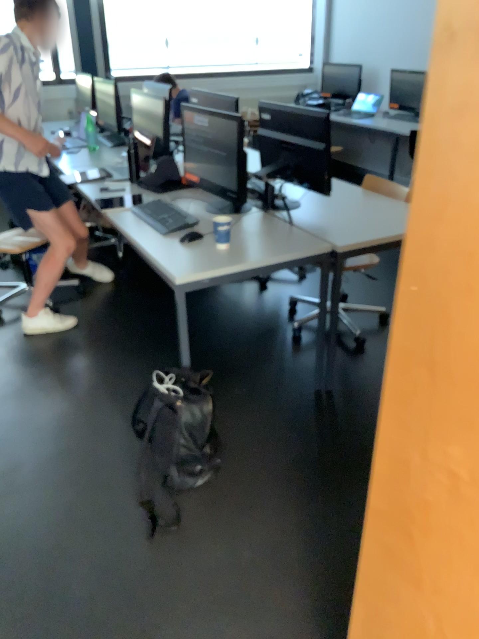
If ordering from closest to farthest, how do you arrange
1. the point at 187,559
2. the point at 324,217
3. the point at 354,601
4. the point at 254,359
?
the point at 354,601 → the point at 187,559 → the point at 324,217 → the point at 254,359

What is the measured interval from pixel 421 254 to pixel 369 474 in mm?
405

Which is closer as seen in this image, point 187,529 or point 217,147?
point 187,529

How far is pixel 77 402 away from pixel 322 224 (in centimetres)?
142

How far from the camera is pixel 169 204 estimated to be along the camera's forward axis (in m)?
2.79

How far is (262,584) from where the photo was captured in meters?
1.67

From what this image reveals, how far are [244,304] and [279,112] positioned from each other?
1.21 metres

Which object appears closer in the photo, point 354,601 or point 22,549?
point 354,601

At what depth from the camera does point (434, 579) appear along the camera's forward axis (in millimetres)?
777

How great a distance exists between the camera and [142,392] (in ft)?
6.97

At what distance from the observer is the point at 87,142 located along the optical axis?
401 centimetres

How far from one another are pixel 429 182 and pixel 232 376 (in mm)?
2129

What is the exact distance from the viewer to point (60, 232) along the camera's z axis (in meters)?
2.89

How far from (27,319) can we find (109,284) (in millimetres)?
757

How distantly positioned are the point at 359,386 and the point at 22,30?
2299 mm

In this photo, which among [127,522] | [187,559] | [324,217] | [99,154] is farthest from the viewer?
[99,154]

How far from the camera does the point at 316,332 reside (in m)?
2.51

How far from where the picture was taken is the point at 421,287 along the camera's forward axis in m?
0.68

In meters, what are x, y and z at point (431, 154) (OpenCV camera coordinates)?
(0.22, -0.18, 0.62)

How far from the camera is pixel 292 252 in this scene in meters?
2.24

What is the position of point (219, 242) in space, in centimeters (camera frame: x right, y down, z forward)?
(-8, -30, 230)

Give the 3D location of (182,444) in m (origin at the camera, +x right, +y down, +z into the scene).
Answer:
(-0.20, 0.48, 1.95)

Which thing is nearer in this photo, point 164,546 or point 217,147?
point 164,546
